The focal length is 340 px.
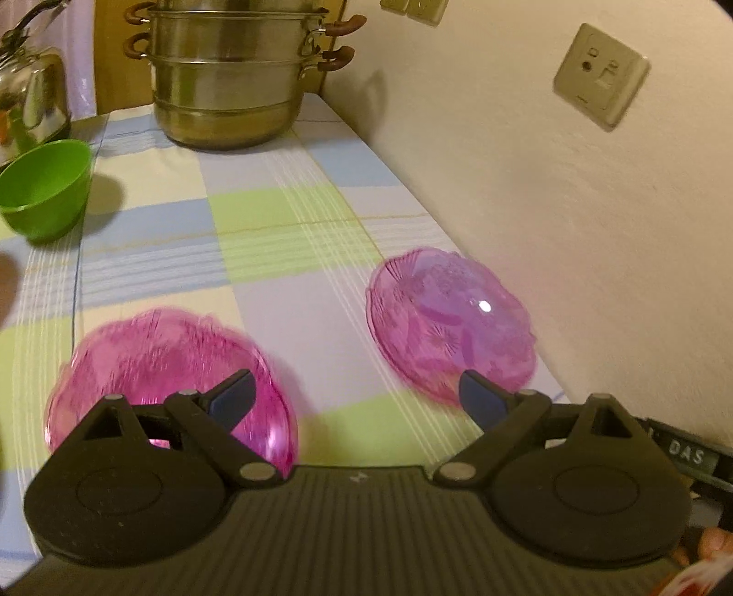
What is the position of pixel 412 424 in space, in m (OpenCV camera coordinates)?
(0.045, 0.113, 0.276)

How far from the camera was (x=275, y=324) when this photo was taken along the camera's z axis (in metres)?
0.305

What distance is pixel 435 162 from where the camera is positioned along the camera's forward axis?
46.0cm

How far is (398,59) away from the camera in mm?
466

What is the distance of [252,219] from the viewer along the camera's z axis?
1.259ft

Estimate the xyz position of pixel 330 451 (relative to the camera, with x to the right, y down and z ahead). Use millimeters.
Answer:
(-22, 123, 244)

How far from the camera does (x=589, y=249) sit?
29.3 cm

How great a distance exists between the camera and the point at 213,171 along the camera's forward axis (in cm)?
42.3

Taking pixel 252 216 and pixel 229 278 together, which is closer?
pixel 229 278

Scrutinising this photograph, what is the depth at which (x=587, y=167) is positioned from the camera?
0.272 meters

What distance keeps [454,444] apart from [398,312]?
14.1cm

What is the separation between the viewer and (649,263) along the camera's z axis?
23.5 cm

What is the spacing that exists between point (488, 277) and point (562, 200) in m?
0.121

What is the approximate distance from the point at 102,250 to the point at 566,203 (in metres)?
0.503

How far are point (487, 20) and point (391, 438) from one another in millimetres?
480

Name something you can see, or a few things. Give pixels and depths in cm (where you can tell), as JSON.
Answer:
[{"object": "steel kettle", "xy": [27, 96]}, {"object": "wall", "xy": [572, 206], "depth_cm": 29.9}, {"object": "green bowl", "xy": [46, 188]}, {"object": "large steel steamer pot", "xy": [228, 77], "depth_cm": 36.6}]

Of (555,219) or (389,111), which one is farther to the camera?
(389,111)

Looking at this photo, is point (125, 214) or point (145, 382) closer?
point (145, 382)
